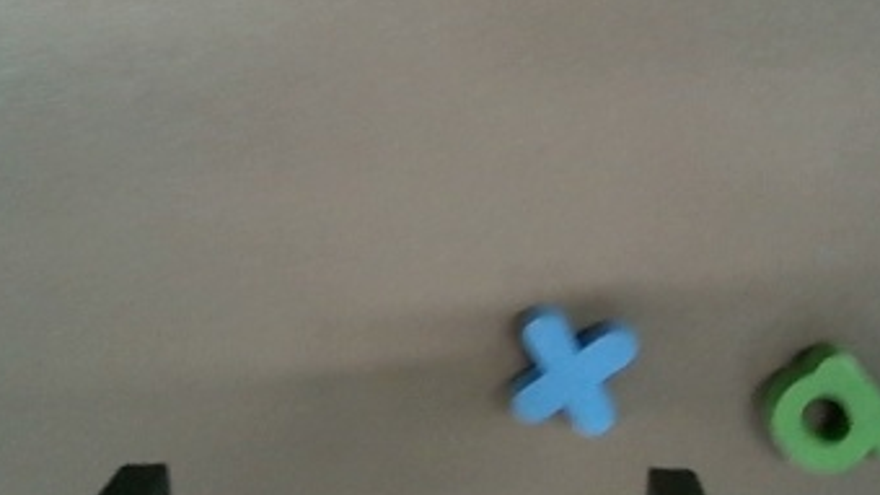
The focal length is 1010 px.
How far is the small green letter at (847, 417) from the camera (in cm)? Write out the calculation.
Real size ≈ 2.4 cm
Endpoints: (794, 462), (879, 390)
Size in the image = √((879 − 794)² + (462 − 390)²) = 111 px
Distance from the camera = focal length × real size ÷ size in the image = 1010 × 2.4 ÷ 111 = 21.8 cm
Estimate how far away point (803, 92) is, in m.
0.214
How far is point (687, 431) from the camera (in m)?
0.228
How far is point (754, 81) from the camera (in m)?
0.214
